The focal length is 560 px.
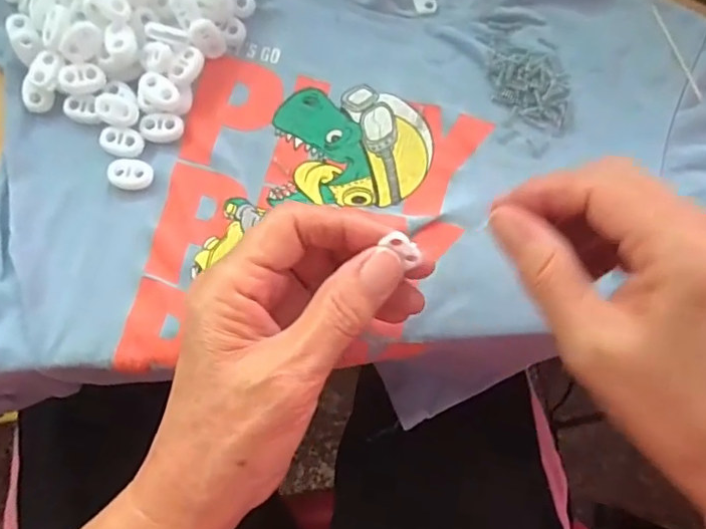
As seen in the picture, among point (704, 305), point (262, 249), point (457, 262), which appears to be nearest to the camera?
point (704, 305)

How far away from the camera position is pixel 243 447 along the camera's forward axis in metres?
0.19

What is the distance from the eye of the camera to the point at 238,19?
31.3 centimetres

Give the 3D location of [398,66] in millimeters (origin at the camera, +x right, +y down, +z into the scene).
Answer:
(25, -107, 310)

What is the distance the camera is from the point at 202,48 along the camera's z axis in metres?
0.31

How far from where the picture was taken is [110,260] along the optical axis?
29.3 centimetres

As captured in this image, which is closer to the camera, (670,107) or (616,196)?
(616,196)

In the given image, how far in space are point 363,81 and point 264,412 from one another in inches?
7.61

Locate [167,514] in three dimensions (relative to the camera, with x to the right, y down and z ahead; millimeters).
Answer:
(-65, 88, 199)

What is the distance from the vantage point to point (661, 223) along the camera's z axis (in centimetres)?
18.8

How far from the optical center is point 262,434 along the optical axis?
0.639 feet

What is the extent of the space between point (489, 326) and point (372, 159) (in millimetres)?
107

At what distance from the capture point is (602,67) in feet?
1.01

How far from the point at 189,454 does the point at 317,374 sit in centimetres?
5.3

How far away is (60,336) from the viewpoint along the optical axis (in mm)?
284

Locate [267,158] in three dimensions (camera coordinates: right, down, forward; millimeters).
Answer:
(-45, -56, 301)

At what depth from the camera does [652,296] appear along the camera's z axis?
189mm

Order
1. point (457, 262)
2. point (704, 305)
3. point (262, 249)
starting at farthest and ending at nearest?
point (457, 262) → point (262, 249) → point (704, 305)

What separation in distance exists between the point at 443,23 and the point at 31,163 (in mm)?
232

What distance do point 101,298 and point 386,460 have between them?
0.23 metres

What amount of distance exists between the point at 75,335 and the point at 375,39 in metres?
0.22

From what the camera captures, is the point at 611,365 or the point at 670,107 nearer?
the point at 611,365
